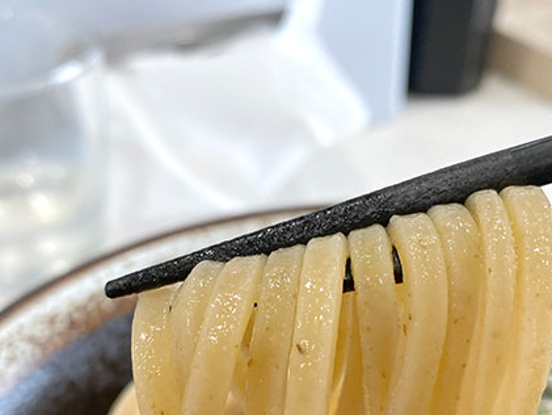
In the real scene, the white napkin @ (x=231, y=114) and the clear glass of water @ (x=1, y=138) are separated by 7.8 centimeters, point to point.
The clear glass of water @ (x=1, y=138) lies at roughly 40.3 centimeters from the camera.
